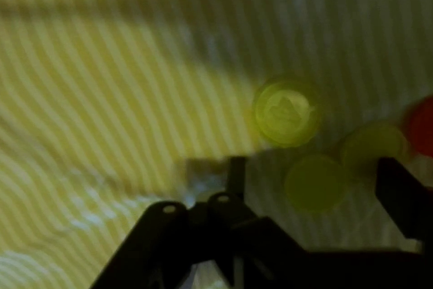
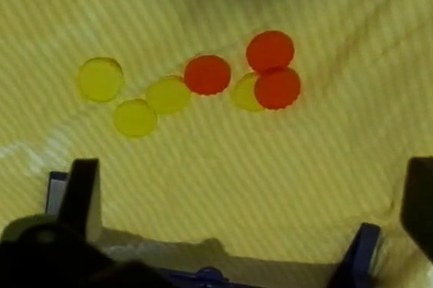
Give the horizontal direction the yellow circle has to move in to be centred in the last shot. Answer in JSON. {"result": "right"}
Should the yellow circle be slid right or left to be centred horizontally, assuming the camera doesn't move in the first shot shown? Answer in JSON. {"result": "left"}
